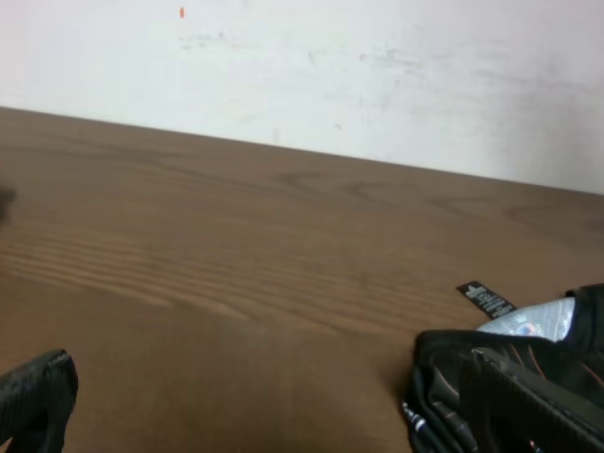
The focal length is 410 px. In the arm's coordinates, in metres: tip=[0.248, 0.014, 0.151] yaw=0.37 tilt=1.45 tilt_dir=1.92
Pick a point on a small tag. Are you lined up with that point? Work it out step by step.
Small tag: at (482, 296)
Spot straight below the gripper: below the picture
Offset right in the picture ≈ 0.217 m
Offset up in the picture ≈ 0.220 m
Picture right, in the arm's axes = (cos(yaw), sin(yaw)) = (cos(0.37), sin(0.37)) = (0.932, 0.362)
Picture up, in the arm's axes = (-sin(yaw), cos(yaw)) = (-0.362, 0.932)
Move = offset right * picture right + offset up * picture up = 0.217 * (0.932, 0.362) + 0.220 * (-0.362, 0.932) = (0.123, 0.284) m
New position = tip + move = (0.248, 0.014) + (0.123, 0.284) = (0.371, 0.298) m
Length of the move = sqrt(0.123^2 + 0.284^2) = 0.309 m
Lined up (within 0.02 m)? 0.309 >= 0.02, so no
